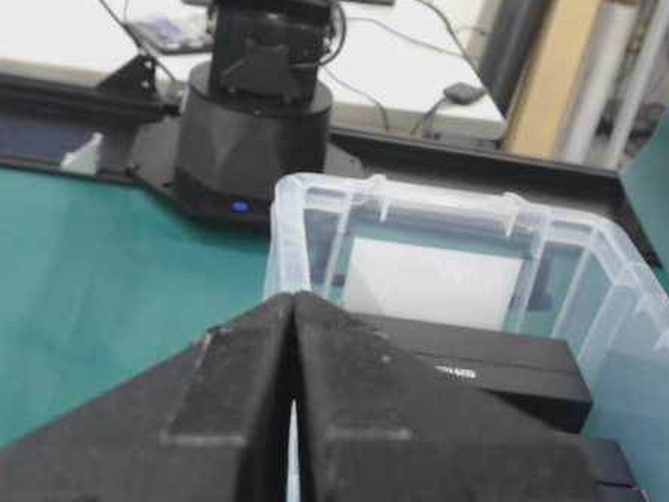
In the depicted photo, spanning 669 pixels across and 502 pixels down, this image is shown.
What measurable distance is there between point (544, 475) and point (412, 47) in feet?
4.476

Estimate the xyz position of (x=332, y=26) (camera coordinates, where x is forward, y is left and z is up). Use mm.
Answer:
(786, 2, 178)

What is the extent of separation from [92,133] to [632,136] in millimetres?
2499

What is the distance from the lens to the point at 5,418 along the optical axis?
21.01 inches

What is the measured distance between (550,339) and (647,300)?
0.063 m

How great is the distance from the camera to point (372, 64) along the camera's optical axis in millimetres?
1311

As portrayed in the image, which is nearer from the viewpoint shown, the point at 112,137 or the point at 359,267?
the point at 359,267

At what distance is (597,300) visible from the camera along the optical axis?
0.514 metres

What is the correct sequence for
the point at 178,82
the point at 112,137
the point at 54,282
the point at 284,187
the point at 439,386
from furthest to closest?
1. the point at 178,82
2. the point at 112,137
3. the point at 54,282
4. the point at 284,187
5. the point at 439,386

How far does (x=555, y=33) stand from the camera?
2509mm

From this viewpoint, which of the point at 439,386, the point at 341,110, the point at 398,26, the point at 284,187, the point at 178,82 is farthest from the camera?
the point at 398,26

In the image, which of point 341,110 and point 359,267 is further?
point 341,110

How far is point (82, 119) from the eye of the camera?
0.914 m

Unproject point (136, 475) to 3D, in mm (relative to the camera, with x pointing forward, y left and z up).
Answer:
(85, 17, -20)

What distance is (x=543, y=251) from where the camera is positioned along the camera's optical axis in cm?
53.7

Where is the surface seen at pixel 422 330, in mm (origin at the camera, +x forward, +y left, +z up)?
(499, -45, -41)

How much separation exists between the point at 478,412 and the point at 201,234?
67.2 cm

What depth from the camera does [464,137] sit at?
4.064 ft

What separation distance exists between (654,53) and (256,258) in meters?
2.235

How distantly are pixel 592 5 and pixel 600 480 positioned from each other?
7.352 ft

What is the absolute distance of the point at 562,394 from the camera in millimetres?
477

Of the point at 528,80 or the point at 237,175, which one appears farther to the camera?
the point at 528,80

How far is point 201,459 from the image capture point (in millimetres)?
88
